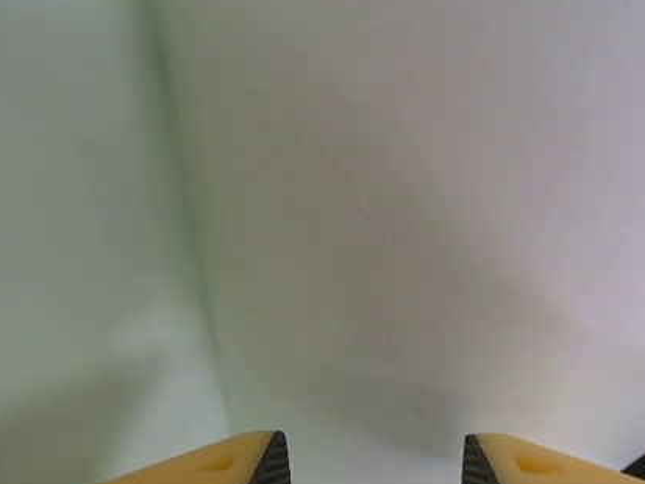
The surface at [531, 363] appears at a camera distance of 12 cm.
The surface at [367, 274] lies at roughly 12 cm from the camera.
In this image, the depth of the surface at [188, 222] is roughly 12 cm.
The depth at the surface at [422, 113] is 11 cm.
From the surface at [338, 7] to the surface at [188, 222] it is 5 cm.
The photo places the surface at [338, 7] at a depth of 10 cm.
Seen from the camera, the surface at [563, 431] lies at a depth of 12 cm.
